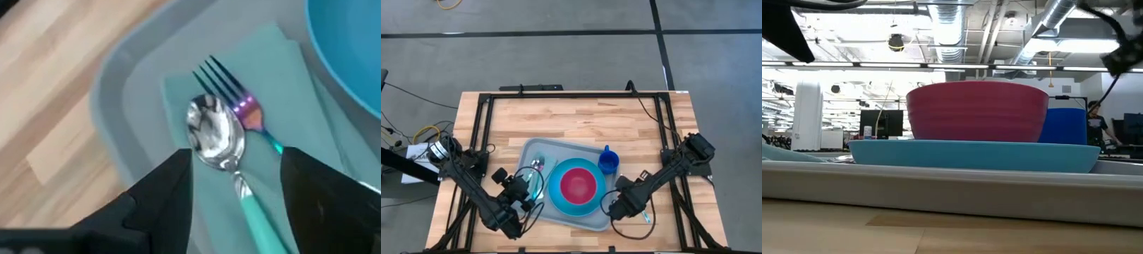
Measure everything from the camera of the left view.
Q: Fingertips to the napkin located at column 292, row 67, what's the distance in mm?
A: 177
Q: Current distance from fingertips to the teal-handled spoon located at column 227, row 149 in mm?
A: 144
